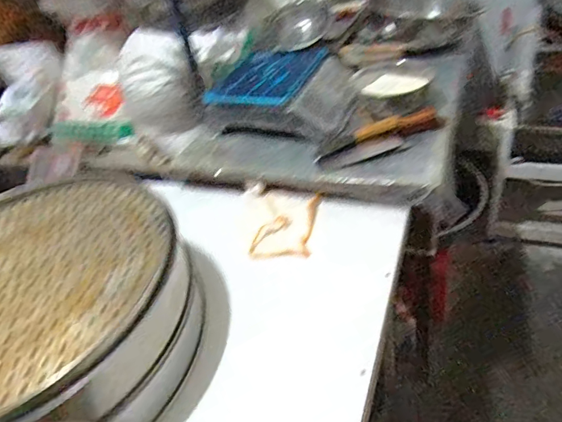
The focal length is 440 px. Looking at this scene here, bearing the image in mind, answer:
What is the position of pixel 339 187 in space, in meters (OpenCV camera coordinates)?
(0.123, -0.048, 0.931)

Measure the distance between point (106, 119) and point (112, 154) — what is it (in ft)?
0.472

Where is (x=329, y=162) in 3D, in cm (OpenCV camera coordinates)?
(11.1, -11.0, 100.9)

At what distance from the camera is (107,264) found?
713 millimetres

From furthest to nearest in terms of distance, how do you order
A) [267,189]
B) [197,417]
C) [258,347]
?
[267,189] → [258,347] → [197,417]

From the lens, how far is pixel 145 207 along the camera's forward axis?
31.91 inches

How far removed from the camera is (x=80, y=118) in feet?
6.059

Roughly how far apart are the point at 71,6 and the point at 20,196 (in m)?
1.055

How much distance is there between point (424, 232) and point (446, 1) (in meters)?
0.857

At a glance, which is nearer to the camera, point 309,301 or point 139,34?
point 309,301

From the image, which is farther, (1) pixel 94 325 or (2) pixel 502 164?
(2) pixel 502 164

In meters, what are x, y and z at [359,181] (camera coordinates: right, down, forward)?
(0.168, -0.062, 0.942)

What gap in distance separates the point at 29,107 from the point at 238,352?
1.523 meters

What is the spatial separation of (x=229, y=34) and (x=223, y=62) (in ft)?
0.630

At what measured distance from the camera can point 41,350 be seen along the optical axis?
1.977 feet

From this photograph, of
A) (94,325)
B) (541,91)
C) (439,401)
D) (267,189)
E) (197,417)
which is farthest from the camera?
(541,91)

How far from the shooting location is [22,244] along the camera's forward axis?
0.797 m

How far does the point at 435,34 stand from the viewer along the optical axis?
128.4 cm

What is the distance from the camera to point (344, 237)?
90.2 centimetres

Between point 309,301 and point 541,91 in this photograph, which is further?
point 541,91

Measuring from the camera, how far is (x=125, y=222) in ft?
2.601

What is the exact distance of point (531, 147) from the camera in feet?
5.664

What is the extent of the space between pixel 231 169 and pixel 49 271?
18.42 inches
